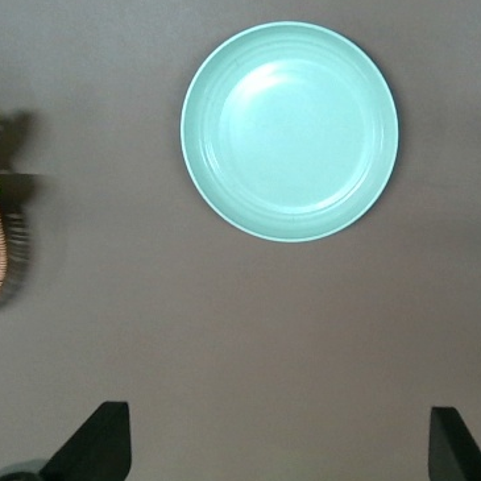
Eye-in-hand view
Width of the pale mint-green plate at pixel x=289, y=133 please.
About 197 millimetres
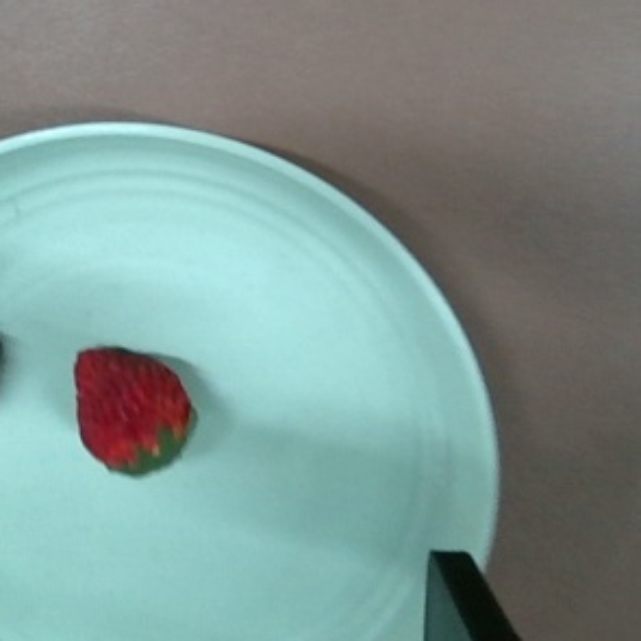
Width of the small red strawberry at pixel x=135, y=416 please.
About 32 millimetres
